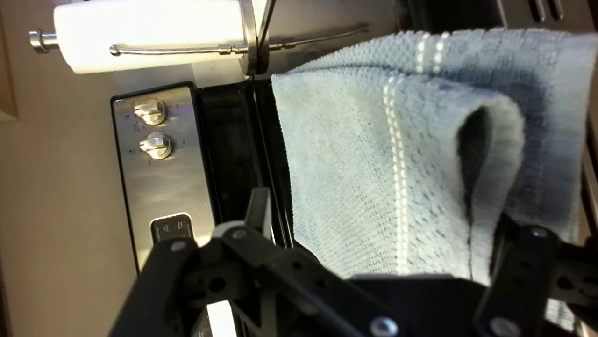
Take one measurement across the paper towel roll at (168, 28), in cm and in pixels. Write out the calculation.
Actual span ~ 28.0 cm
Edge pixels: (58, 39), (242, 22)
Span in the image = sqrt((242 - 58)**2 + (39 - 22)**2) = 185 px
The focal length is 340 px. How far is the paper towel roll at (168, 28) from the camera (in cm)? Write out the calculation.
Distance from the camera = focal length * actual span / span in the image = 340 * 28.0 / 185 = 51.5 cm
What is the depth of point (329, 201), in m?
0.323
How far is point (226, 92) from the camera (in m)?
0.728
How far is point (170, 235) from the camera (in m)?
0.633
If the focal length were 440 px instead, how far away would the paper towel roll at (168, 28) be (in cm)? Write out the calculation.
Distance from the camera = focal length * actual span / span in the image = 440 * 28.0 / 185 = 66.6 cm
